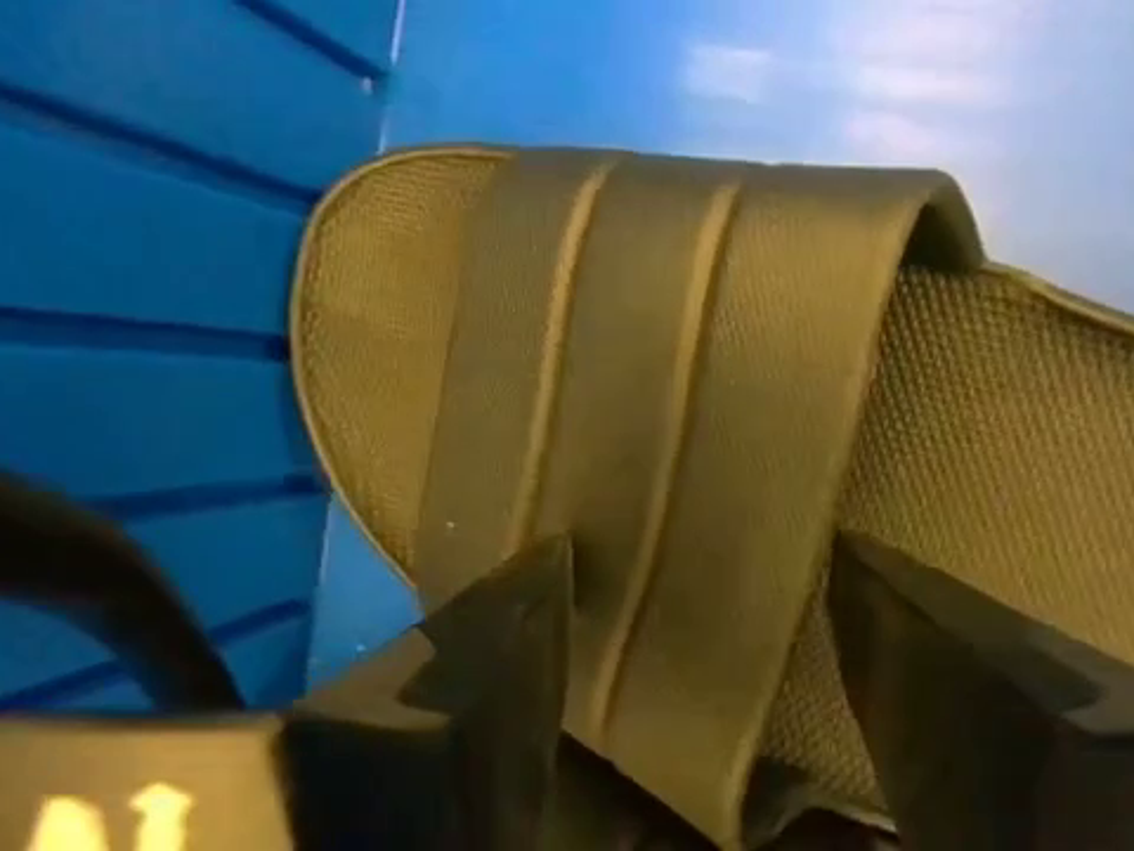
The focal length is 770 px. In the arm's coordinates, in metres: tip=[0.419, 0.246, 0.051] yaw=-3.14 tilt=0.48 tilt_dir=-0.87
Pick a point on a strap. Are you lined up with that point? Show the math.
Strap: pixel (681, 403)
Where the gripper would land: (710, 565)
Offset right in the image ≈ -0.003 m
Offset up in the image ≈ 0.023 m
Image right, in the arm's axes = (cos(yaw), sin(yaw)) = (cos(-3.14), sin(-3.14)) = (-1.000, -0.002)
Image up, in the arm's axes = (-sin(yaw), cos(yaw)) = (0.002, -1.000)
Move = offset right × image right + offset up × image up = -0.003 × (-1.000, -0.002) + 0.023 × (0.002, -1.000) = (0.003, -0.023) m
Target = tip + move = (0.419, 0.246) + (0.003, -0.023) = (0.422, 0.223) m
Distance to move = √(0.003² + (-0.023)²) = 0.023 m
Lined up (within 0.02 m)? 0.023 ≥ 0.02, so no
